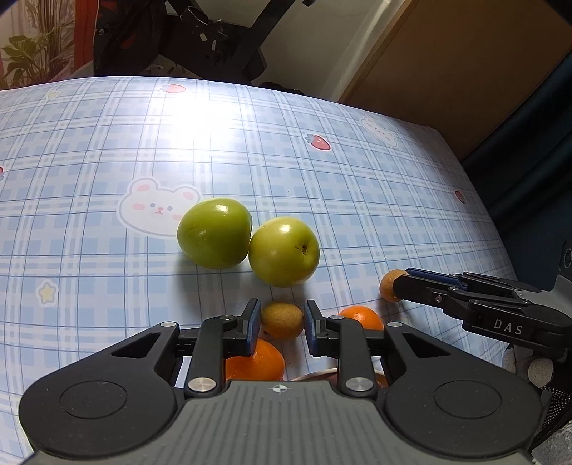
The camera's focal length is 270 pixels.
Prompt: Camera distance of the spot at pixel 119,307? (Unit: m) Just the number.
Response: 0.143

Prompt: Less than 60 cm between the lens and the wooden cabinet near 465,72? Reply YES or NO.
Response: YES

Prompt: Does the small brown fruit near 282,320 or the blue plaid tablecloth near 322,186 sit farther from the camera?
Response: blue plaid tablecloth

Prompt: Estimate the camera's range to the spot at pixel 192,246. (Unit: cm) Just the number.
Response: 15.0

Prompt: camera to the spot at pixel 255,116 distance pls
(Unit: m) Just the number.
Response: 0.270

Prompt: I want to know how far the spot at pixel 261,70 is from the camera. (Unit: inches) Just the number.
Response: 30.6

